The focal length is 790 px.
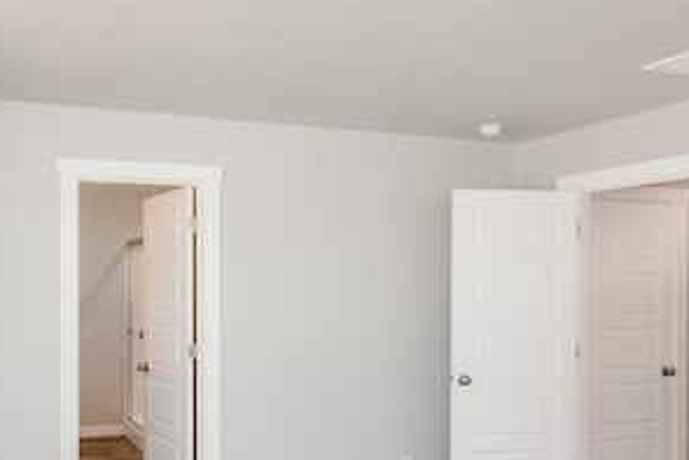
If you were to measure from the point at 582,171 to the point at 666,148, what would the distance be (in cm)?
54

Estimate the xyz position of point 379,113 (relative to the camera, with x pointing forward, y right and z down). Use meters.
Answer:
(4.38, 0.16, -0.62)

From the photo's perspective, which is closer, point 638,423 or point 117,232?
point 638,423

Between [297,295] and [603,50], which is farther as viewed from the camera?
[297,295]

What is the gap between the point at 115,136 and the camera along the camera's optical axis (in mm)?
4074

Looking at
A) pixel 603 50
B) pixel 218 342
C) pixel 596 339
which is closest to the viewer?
pixel 603 50

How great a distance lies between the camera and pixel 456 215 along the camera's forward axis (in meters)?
4.77

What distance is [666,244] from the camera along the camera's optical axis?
5.64 metres

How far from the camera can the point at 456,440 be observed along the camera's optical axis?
184 inches

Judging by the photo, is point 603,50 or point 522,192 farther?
point 522,192

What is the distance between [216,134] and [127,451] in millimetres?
3507

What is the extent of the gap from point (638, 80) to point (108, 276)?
16.7 feet

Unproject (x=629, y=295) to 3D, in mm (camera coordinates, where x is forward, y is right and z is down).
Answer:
(5453, 1763, 431)

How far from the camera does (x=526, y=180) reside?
5332 mm

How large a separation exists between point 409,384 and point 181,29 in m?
2.82

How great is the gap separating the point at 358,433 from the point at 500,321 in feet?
3.43

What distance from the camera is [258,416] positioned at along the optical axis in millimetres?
4398

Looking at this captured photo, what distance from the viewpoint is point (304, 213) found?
4624mm

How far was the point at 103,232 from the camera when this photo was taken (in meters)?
7.32

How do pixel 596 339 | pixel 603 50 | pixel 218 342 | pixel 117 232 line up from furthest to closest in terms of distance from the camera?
pixel 117 232
pixel 596 339
pixel 218 342
pixel 603 50

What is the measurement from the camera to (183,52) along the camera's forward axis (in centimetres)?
314

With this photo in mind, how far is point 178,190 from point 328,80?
1.35 meters

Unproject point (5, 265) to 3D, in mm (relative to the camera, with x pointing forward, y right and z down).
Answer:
(3741, -1702, 171)
